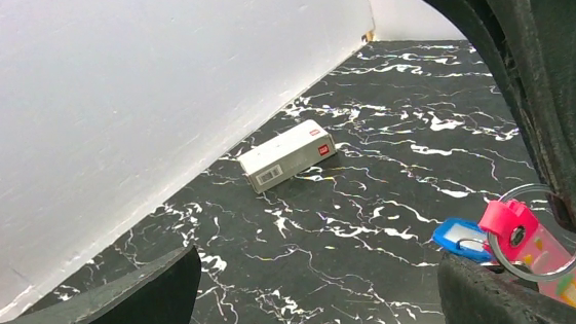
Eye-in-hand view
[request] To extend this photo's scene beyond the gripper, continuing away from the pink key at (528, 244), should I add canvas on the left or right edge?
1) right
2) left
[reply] 2
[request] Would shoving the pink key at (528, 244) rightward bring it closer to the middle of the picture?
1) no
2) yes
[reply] 1
